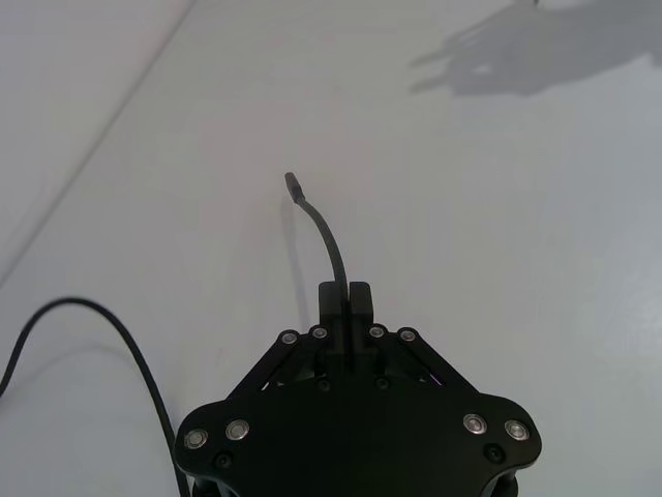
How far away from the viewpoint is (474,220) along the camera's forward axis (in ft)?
0.971

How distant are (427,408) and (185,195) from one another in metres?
0.338

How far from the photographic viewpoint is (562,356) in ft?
0.789

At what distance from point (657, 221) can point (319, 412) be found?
271mm

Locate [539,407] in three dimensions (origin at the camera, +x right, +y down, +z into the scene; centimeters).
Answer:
(11.8, 8.9, 22.8)

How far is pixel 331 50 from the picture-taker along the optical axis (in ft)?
1.447

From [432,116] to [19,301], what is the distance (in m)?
0.410

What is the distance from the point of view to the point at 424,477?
9.4 centimetres

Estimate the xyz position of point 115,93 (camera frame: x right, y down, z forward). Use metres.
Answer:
(-0.287, -0.209, 0.539)

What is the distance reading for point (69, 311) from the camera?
1.165 feet

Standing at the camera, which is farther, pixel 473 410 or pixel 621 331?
pixel 621 331

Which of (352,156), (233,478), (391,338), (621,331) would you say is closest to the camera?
(233,478)

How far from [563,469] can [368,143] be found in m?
0.264

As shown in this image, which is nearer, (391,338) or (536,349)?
(391,338)

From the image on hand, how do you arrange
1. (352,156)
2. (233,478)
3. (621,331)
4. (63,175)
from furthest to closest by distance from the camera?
1. (63,175)
2. (352,156)
3. (621,331)
4. (233,478)

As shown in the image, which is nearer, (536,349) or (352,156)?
(536,349)

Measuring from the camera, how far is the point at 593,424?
0.219 m

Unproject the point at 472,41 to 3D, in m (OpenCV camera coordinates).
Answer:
(0.140, -0.205, 0.397)

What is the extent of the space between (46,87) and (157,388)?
1.267ft

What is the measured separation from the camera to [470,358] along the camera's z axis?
0.248 metres

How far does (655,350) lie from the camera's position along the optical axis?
231mm

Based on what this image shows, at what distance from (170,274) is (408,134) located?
235mm

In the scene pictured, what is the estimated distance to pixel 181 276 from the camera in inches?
13.32
